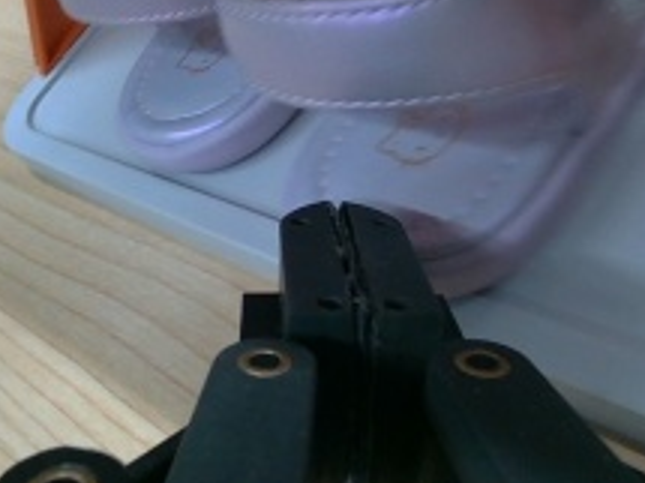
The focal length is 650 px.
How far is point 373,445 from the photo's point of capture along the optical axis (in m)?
0.080

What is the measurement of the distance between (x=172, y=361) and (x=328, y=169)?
0.056m

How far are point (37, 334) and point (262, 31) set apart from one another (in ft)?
0.358

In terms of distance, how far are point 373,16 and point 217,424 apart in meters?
0.063

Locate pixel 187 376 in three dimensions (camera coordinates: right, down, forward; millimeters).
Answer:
(-30, 30, 146)

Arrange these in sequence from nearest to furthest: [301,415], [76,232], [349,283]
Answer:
[301,415]
[349,283]
[76,232]

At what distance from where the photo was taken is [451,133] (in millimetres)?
138

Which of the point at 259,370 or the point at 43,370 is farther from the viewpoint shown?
the point at 43,370

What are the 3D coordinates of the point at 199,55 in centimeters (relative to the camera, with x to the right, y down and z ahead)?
(-3.2, -4.8, 16.4)

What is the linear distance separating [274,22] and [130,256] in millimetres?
90

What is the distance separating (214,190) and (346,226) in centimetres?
6.3

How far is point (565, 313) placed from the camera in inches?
4.48

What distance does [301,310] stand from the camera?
0.259 feet

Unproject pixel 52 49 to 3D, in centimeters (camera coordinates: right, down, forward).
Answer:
(-9.2, -6.5, 21.3)

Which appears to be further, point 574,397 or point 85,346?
point 85,346

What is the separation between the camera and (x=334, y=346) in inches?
3.09

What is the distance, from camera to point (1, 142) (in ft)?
0.742

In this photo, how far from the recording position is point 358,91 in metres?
0.105

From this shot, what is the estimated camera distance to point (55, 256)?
18.3 centimetres

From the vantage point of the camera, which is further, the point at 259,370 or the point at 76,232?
the point at 76,232

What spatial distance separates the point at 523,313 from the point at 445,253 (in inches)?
0.65

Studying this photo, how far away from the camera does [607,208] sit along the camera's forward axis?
0.121 meters

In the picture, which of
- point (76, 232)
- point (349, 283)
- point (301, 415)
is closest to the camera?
point (301, 415)
